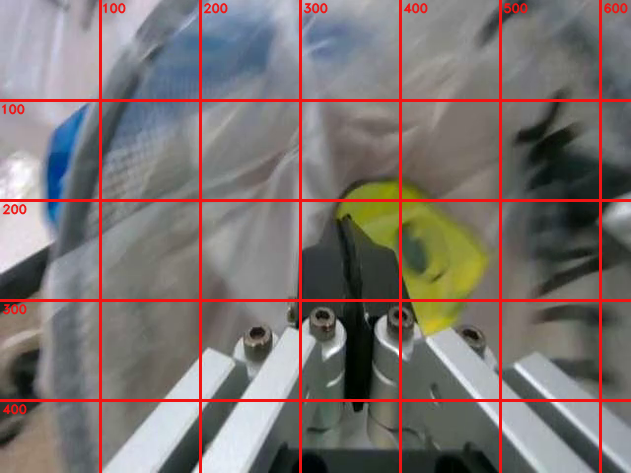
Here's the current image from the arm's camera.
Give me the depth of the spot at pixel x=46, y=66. 21.8 cm
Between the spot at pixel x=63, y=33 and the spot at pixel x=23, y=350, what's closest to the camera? the spot at pixel x=63, y=33
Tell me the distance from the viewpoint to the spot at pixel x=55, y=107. 22.7 cm
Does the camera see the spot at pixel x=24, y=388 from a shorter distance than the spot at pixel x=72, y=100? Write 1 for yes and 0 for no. 0
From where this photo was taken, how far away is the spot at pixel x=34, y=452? 38.7 cm
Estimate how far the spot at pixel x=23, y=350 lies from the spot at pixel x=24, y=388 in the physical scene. 3.8 cm
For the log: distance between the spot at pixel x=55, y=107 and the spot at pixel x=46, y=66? 2.1 cm
